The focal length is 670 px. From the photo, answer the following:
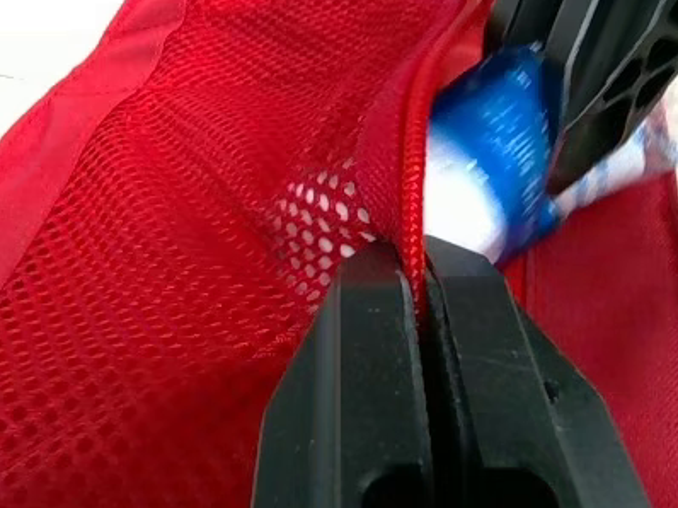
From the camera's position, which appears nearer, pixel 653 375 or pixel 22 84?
pixel 653 375

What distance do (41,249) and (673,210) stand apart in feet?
0.508

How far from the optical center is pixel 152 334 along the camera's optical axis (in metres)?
0.130

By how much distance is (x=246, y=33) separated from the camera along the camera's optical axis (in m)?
0.194

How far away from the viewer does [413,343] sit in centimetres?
6.9

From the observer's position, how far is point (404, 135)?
0.096m

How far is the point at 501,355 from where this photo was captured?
0.066 m

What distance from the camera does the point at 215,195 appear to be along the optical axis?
157 millimetres

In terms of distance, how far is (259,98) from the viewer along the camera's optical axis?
17.9 centimetres

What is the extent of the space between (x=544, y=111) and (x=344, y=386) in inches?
2.97

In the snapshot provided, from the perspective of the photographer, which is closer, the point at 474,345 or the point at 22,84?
the point at 474,345

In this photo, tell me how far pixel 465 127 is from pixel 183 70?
10.8 cm

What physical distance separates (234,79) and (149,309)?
7.8cm

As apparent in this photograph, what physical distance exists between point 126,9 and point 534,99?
17.8cm

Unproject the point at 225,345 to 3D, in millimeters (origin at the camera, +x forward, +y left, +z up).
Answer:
(119, 20, -16)

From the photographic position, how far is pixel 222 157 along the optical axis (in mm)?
164

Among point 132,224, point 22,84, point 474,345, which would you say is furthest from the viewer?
point 22,84

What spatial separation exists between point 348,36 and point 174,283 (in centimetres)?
8.3

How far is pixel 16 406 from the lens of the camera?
12.1 cm

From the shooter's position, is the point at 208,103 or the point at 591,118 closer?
the point at 591,118

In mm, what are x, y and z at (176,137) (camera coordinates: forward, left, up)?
(174, 43, 31)

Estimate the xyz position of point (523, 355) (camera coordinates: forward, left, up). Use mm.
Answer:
(66, -18, -10)

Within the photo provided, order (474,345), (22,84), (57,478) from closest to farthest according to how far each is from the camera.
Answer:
(474,345), (57,478), (22,84)
